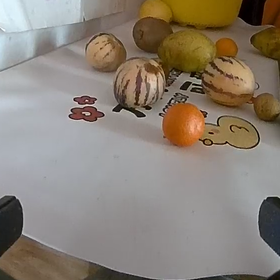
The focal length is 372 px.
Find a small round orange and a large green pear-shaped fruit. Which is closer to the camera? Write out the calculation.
Small round orange: pixel (183, 124), depth ≈ 27.9 cm
Large green pear-shaped fruit: pixel (186, 50), depth ≈ 43.9 cm
Comparison: 27.9 < 43.9
Closer: small round orange
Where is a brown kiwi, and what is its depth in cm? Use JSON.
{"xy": [151, 34], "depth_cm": 50.9}
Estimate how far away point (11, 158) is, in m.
0.252
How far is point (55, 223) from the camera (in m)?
0.201
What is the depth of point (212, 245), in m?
0.193
